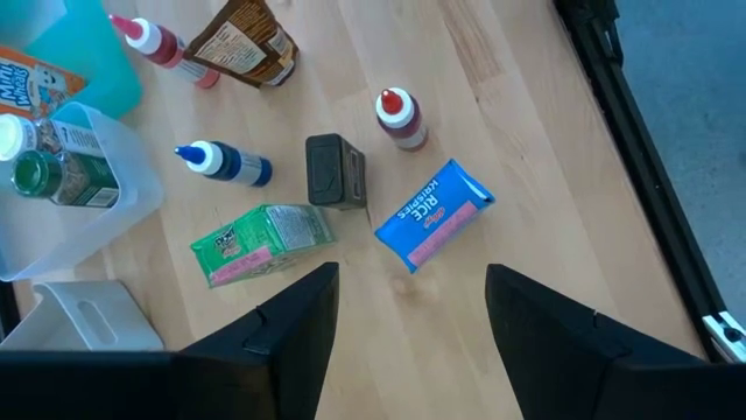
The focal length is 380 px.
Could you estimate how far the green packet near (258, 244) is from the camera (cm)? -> 27 centimetres
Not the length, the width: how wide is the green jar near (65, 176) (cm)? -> 5 centimetres
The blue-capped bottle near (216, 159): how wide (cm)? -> 3 centimetres
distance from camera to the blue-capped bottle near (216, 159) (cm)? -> 32 centimetres
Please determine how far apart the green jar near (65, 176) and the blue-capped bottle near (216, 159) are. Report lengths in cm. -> 16 centimetres
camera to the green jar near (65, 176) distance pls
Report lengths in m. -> 0.35 metres
